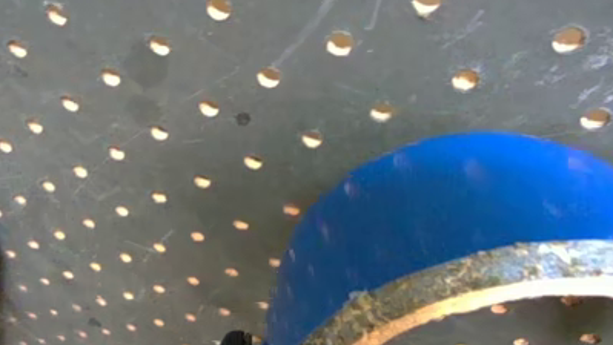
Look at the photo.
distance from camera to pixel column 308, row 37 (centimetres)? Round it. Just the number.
11
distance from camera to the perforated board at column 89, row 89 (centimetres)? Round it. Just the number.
13
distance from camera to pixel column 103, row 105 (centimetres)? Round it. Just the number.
13
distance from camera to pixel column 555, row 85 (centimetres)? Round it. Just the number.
10
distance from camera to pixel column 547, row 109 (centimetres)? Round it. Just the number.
11
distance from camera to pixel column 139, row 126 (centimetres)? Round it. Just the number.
13
